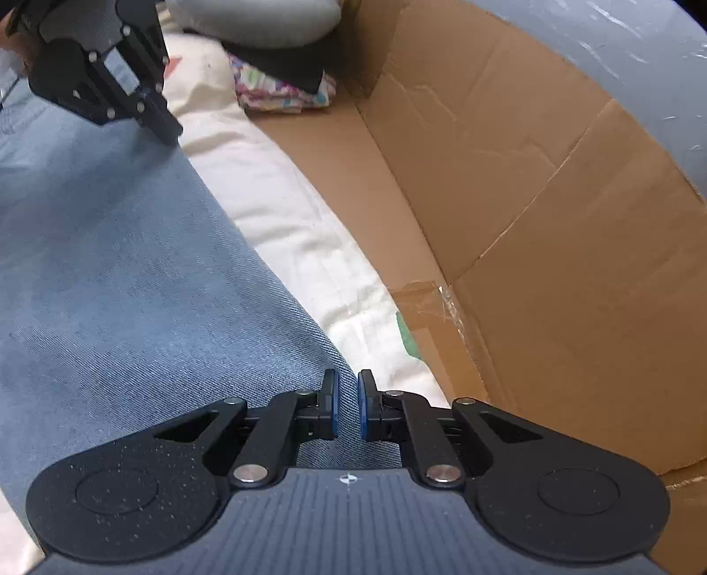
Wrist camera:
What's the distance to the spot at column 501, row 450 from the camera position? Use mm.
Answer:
~60 mm
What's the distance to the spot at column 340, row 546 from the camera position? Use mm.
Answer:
~40 mm
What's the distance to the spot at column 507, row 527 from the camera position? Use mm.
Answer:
~39 mm
